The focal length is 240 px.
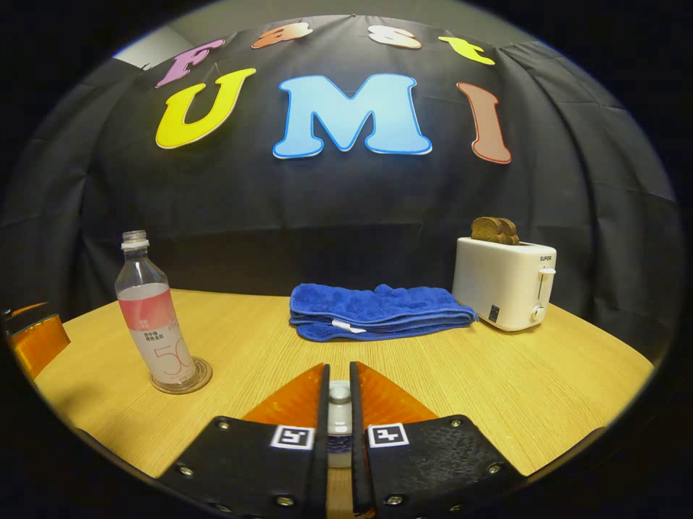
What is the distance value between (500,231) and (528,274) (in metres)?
0.12

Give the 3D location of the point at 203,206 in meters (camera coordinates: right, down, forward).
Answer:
(-0.370, -0.160, 0.505)

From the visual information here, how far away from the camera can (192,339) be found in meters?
0.31

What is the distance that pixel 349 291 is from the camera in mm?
494

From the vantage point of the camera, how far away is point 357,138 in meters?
0.48

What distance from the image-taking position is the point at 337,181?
19.71 inches

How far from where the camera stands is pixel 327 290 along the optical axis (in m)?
0.48

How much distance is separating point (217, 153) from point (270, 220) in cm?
26.5

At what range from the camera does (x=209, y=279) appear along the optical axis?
0.55 metres

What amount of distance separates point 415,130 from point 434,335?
530 millimetres

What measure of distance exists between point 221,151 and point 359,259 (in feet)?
1.58

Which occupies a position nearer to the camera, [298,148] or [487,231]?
[487,231]

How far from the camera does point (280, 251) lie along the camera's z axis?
1.749 feet

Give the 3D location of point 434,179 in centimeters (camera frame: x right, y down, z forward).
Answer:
(21.6, -22.3, 50.4)

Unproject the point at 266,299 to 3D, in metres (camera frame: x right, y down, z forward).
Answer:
(-0.199, 0.112, 0.541)

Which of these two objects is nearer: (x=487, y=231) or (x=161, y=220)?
(x=487, y=231)

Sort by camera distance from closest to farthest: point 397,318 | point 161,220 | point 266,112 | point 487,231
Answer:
point 397,318 → point 487,231 → point 266,112 → point 161,220

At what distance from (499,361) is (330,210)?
46.4cm

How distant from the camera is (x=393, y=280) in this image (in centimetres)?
54.8

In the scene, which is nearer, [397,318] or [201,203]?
[397,318]

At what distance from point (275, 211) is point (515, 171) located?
0.69m

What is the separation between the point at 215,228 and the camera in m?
0.52

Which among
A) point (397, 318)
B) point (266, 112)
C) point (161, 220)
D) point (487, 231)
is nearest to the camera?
point (397, 318)
